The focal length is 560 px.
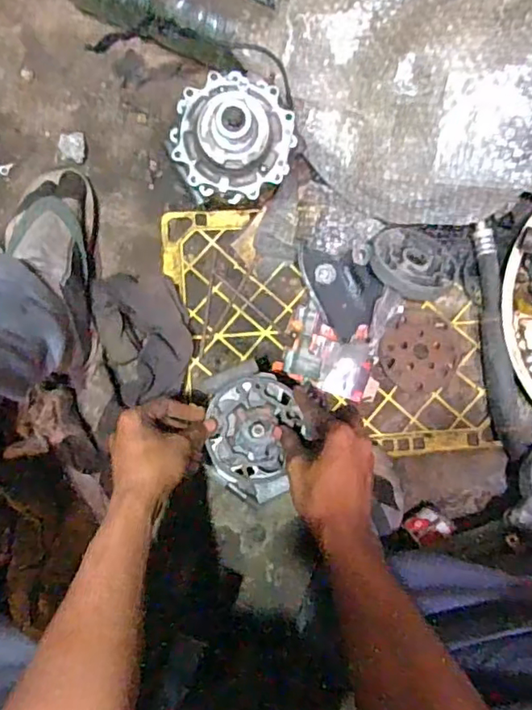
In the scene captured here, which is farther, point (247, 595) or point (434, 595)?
point (247, 595)

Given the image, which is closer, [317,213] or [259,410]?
[259,410]

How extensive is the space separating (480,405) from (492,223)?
0.756 ft

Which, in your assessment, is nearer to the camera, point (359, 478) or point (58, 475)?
point (359, 478)

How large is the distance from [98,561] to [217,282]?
389 millimetres

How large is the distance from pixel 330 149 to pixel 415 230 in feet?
0.48

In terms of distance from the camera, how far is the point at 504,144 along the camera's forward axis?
55.4 centimetres

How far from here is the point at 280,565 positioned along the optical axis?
0.69m

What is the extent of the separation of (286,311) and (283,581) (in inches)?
13.26

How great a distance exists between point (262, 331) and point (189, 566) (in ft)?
0.99

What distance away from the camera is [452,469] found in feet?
2.34

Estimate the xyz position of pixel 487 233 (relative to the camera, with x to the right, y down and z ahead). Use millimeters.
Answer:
(278, -153, 702)

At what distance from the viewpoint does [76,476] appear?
0.68m

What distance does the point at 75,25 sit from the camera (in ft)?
2.35

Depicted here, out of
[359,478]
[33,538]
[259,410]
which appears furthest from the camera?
[33,538]

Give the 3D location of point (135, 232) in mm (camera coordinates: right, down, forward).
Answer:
(-166, -155, 708)

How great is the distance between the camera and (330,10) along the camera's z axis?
0.64 meters

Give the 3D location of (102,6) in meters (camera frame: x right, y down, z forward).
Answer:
(-0.195, -0.416, 0.667)

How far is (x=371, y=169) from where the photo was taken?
25.46 inches

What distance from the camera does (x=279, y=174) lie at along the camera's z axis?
24.02 inches

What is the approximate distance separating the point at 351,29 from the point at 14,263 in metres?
0.46

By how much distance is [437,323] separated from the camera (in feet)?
2.36

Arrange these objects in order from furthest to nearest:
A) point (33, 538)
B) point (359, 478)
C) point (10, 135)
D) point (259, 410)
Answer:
1. point (10, 135)
2. point (33, 538)
3. point (259, 410)
4. point (359, 478)
